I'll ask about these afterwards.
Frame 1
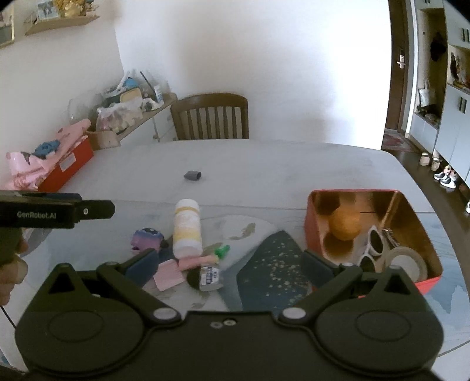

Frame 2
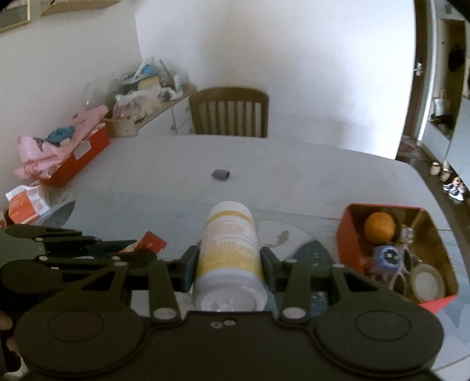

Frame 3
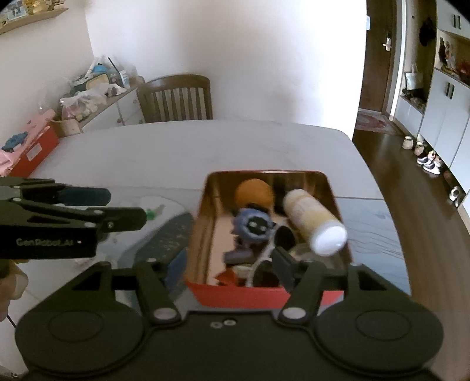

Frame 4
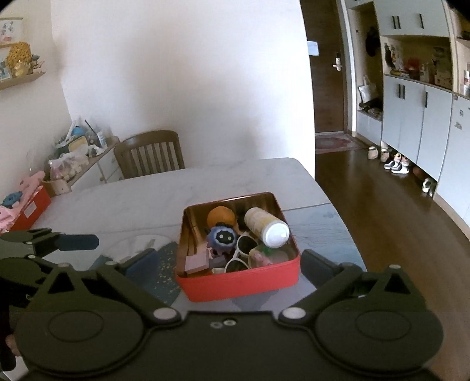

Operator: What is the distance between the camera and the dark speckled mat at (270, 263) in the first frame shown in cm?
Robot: The depth is 30.9 cm.
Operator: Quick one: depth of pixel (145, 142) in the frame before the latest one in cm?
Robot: Its depth is about 55.6 cm.
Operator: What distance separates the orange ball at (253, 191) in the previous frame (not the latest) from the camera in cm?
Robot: 30.1 cm.
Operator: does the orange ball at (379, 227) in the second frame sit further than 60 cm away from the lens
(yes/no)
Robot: No.
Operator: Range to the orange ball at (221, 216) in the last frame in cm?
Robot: Around 40.4 cm.
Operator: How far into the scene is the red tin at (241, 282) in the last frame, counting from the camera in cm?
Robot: Somewhere near 29.6 cm.
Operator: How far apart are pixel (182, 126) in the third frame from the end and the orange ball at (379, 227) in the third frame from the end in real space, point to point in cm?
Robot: About 106.7 cm, straight-line.
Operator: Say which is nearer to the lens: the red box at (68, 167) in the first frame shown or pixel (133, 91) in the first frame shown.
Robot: It looks like the red box at (68, 167) in the first frame shown is nearer.
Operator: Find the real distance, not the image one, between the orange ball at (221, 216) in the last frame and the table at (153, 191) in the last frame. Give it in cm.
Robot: The distance is about 33.6 cm.
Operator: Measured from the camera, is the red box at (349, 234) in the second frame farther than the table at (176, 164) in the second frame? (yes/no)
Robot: No.
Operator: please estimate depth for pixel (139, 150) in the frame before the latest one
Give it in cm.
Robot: It's about 53.3 cm away.
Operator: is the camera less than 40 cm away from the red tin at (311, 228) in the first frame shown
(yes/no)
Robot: Yes.
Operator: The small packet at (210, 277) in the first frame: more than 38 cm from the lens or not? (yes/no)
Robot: No.
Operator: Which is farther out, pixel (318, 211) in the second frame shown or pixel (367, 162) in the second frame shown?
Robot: Pixel (367, 162) in the second frame shown lies farther out.
